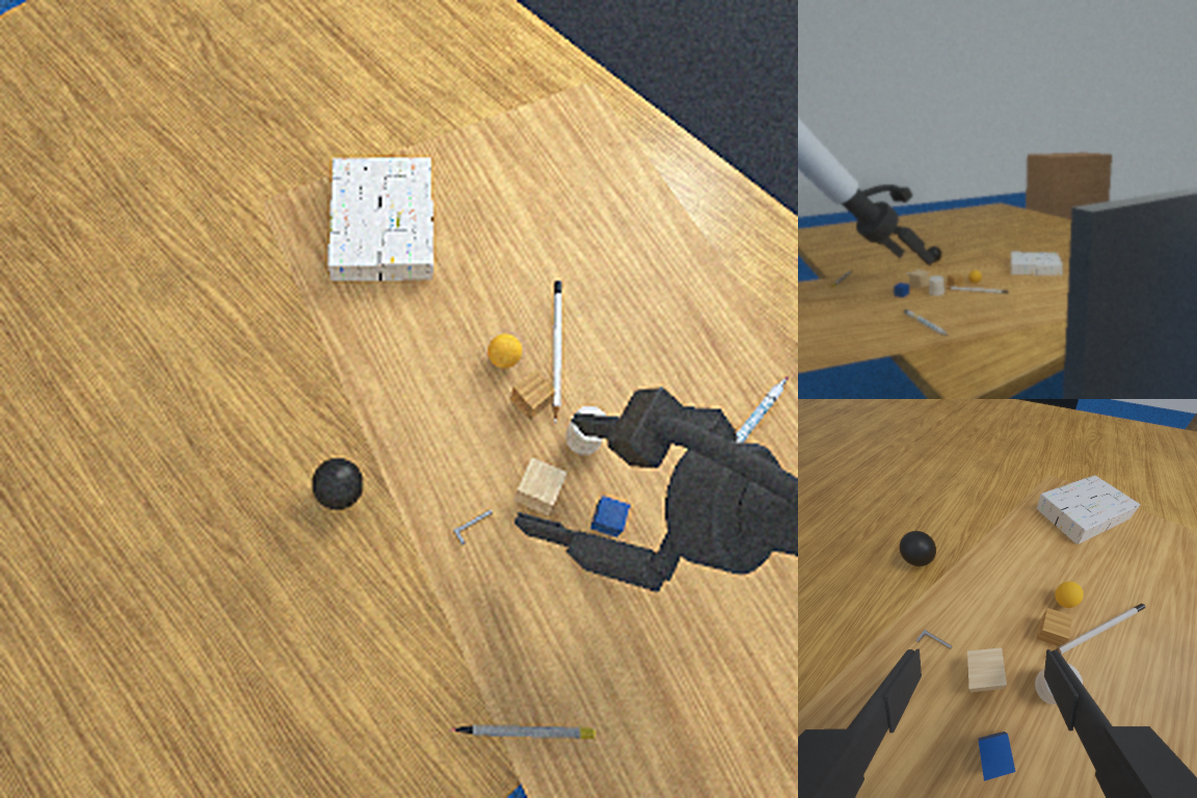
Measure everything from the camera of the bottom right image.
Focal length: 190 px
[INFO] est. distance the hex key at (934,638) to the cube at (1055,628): 5 inches
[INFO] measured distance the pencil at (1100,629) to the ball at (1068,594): 2 inches
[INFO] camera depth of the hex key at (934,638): 8 inches
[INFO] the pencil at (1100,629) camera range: 9 inches
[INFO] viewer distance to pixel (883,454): 15 inches
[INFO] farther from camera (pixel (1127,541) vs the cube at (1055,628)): Pixel (1127,541)
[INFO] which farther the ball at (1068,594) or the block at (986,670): The ball
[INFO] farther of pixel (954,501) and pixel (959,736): Pixel (954,501)
